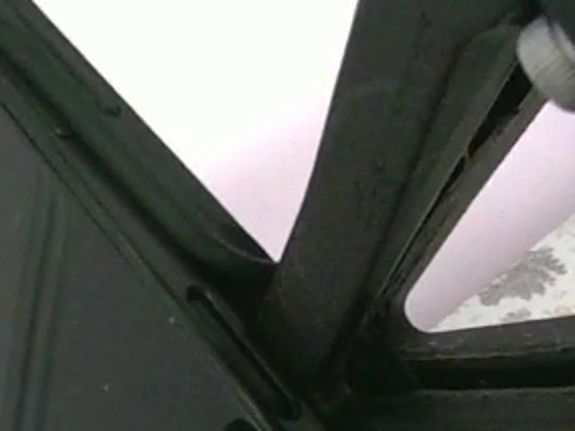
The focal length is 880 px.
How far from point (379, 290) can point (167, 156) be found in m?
0.036

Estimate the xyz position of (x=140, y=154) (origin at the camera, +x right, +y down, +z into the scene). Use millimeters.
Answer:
(-17, -7, 104)

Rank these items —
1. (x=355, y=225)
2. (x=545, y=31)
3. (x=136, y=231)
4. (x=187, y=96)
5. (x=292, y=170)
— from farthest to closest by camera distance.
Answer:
(x=292, y=170)
(x=187, y=96)
(x=136, y=231)
(x=355, y=225)
(x=545, y=31)

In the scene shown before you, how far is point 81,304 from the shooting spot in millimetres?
105

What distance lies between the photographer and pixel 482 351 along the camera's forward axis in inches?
3.86

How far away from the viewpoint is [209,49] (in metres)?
0.420

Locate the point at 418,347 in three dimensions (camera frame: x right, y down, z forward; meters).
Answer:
(0.015, 0.015, 0.101)

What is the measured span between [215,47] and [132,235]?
33.3cm

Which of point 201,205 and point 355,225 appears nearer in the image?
point 355,225

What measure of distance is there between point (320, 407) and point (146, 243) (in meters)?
0.027

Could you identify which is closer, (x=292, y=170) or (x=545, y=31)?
(x=545, y=31)

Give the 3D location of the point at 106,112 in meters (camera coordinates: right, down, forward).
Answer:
(-0.022, -0.012, 0.106)

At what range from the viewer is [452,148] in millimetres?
71

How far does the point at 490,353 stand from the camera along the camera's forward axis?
3.80 inches

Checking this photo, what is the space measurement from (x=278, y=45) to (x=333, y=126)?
1.226 ft

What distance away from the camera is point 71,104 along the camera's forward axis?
10.4 centimetres

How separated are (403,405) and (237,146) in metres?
0.357

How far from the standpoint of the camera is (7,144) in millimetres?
105

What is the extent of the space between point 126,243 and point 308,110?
0.365m

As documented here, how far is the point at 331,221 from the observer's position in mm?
79

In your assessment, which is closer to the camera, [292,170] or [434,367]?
[434,367]

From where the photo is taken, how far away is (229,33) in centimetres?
42.4

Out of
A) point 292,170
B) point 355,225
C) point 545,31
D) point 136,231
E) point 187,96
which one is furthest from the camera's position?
point 292,170
